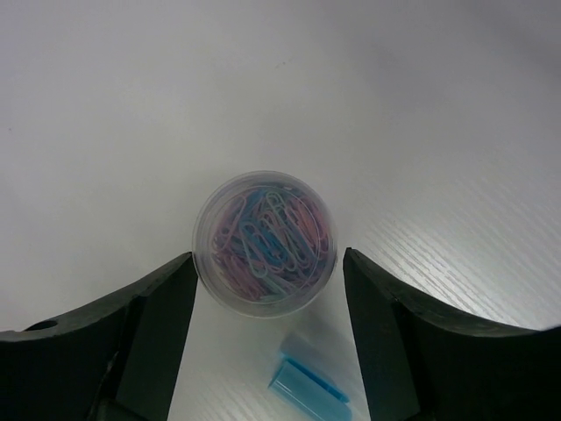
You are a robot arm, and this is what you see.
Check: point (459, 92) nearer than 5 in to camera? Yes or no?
No.
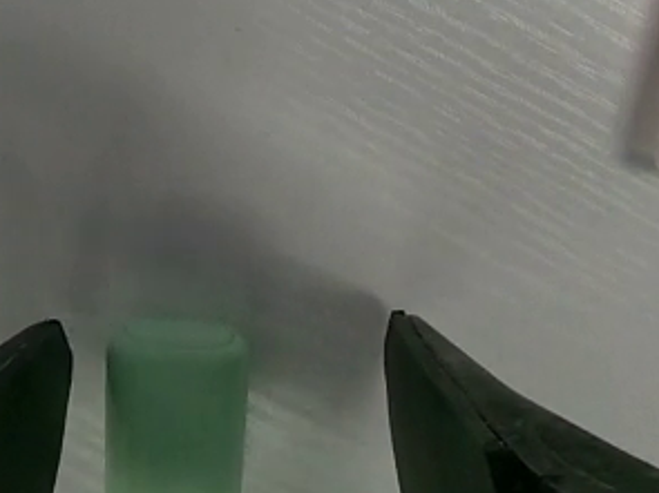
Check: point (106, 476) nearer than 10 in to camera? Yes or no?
Yes.
